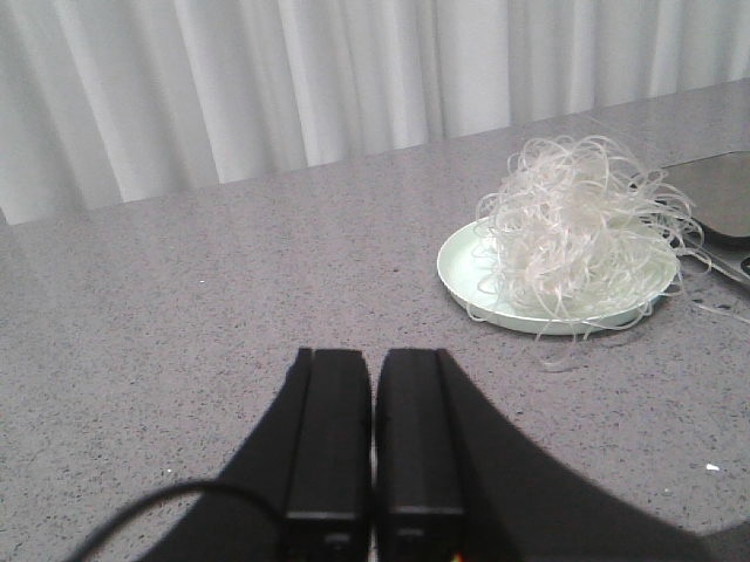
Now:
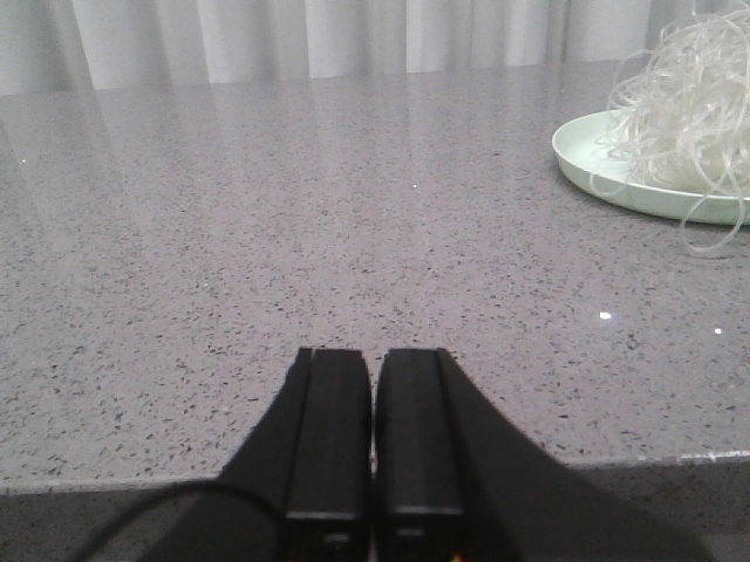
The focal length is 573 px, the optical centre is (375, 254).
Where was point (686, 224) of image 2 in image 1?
[541, 338]
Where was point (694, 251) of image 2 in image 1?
[549, 366]
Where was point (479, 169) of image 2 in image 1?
[382, 294]
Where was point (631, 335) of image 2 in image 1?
hidden
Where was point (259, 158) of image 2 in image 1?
[190, 308]
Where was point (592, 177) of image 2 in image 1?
[468, 305]
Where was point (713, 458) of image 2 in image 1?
out of view
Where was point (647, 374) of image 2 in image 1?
hidden
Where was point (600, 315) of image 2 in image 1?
hidden
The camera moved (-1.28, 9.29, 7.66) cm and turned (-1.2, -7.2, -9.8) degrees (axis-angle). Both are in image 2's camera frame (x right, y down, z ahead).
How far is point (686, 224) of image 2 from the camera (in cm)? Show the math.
Same point in image 1: (541, 338)
Lens distortion: small
Without the rotation = (541, 338) rotated by (1.2, 7.2, 9.8) degrees = (605, 364)
Disparity in y = 364 - 224 = 140 px
Pixels from centre = 364 - 254 = 110 px
Depth = (focal length * move down - pixels from centre * move ahead) / disparity = (573 * 9.29 - 110 * 7.66) / 140 = (5323.17 - 842.6) / 140 = 4480.57 / 140 = 32.0 cm
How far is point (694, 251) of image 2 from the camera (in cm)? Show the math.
Same point in image 1: (549, 366)
Lens distortion: small
Without the rotation = (549, 366) rotated by (1.2, 7.2, 9.8) degrees = (608, 394)
Disparity in y = 394 - 251 = 143 px
Pixels from centre = 394 - 254 = 140 px
Depth = (focal length * move down - pixels from centre * move ahead) / disparity = (573 * 9.29 - 140 * 7.66) / 143 = (5323.17 - 1072.4) / 143 = 4250.77 / 143 = 29.7 cm
